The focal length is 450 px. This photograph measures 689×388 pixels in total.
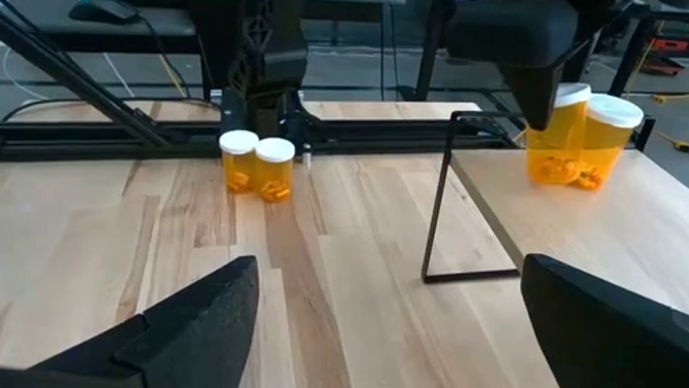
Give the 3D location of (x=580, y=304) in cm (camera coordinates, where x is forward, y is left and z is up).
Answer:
(8.2, -4.4, -2.0)

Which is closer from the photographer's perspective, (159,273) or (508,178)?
(508,178)

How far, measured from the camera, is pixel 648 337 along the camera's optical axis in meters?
0.065

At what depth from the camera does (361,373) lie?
1.189 feet

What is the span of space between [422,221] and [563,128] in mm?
235

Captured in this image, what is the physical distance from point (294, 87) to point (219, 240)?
0.231m

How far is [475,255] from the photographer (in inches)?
19.41

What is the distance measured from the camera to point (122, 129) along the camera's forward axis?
1.944 feet

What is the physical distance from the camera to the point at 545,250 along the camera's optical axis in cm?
28.8

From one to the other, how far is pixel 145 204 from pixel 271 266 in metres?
0.176

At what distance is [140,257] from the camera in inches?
17.51

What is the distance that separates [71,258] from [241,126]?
0.888 feet

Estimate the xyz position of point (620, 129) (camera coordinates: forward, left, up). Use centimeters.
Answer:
(32.4, -20.4, 4.8)

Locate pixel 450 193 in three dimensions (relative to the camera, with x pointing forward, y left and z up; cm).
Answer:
(58.9, -14.0, 0.1)

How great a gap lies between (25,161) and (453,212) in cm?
53.3

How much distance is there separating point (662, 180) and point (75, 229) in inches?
22.14

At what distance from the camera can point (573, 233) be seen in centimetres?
30.4

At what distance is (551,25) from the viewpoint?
238 mm

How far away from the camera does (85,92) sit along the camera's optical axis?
0.523 m

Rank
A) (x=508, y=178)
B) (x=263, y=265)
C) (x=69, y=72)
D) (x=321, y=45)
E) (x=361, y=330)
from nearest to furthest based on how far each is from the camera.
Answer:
(x=508, y=178)
(x=361, y=330)
(x=263, y=265)
(x=69, y=72)
(x=321, y=45)

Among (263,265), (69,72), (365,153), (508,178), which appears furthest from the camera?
(365,153)

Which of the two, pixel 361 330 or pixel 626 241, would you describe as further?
pixel 361 330

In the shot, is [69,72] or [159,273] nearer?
[159,273]
